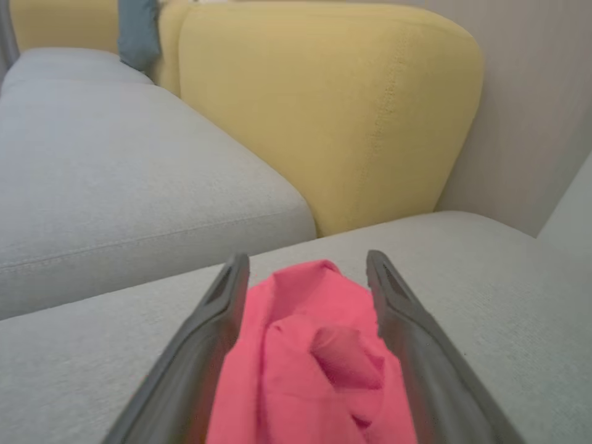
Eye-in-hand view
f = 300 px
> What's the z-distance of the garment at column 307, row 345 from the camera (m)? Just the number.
0.151
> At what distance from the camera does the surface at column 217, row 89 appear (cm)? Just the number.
97.2
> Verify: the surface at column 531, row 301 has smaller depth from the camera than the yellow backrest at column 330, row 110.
yes
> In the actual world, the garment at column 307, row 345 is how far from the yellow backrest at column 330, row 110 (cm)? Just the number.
49.3
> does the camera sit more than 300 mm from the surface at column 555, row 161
yes
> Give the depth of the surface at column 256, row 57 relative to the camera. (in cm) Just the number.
75.0
